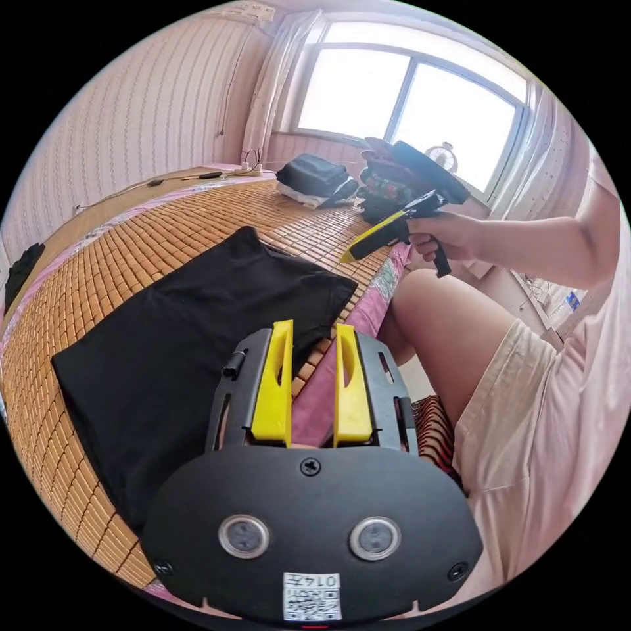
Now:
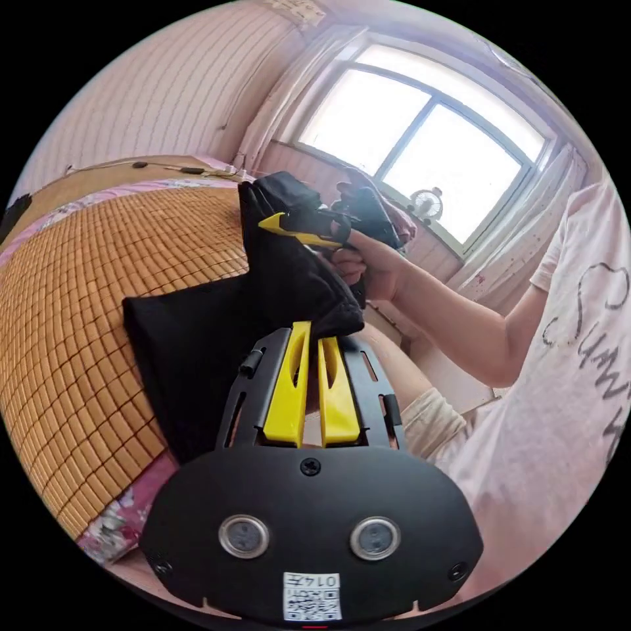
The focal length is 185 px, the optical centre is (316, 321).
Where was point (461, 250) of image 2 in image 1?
[484, 199]
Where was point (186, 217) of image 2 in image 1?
[230, 208]
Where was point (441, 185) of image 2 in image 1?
[450, 139]
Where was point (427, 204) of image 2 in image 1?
[441, 159]
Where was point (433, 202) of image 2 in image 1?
[446, 156]
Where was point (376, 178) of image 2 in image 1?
[385, 144]
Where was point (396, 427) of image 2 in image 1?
on the gripper
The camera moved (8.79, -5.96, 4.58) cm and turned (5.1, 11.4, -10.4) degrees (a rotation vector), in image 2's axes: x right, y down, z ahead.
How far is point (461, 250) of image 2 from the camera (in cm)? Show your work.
Same point in image 1: (484, 199)
Lens distortion: too large to triangulate
Depth by eye ≈ 123.4 cm
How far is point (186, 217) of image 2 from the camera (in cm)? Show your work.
Same point in image 1: (230, 208)
Lens distortion: too large to triangulate
Depth by eye ≈ 43.2 cm
